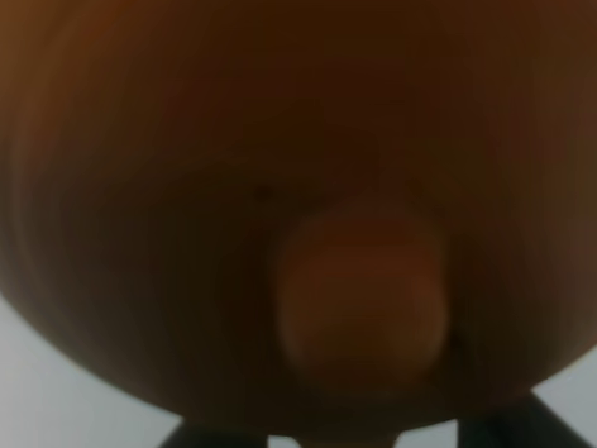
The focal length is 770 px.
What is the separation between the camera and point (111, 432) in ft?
0.637

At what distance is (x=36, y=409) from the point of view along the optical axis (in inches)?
7.43

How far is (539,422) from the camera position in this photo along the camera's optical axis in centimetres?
9.3

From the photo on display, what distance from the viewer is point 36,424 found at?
7.55 inches

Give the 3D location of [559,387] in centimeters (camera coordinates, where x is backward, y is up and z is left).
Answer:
(-19.1, -4.0, -6.5)

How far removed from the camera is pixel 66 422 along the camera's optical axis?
0.192 metres

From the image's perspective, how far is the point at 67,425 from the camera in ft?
0.631

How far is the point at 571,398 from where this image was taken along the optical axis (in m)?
0.193

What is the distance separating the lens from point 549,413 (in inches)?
3.76

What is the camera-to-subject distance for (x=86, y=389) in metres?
0.185

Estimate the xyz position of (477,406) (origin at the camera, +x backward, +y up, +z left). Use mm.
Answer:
(-85, -20, -20)
